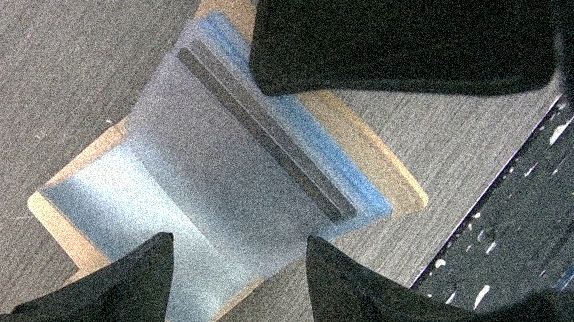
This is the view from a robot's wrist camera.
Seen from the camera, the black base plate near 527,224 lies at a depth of 19 centimetres.
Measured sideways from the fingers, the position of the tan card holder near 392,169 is 5 centimetres to the right.
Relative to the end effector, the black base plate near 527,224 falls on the right.
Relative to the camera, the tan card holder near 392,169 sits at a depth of 12 centimetres.
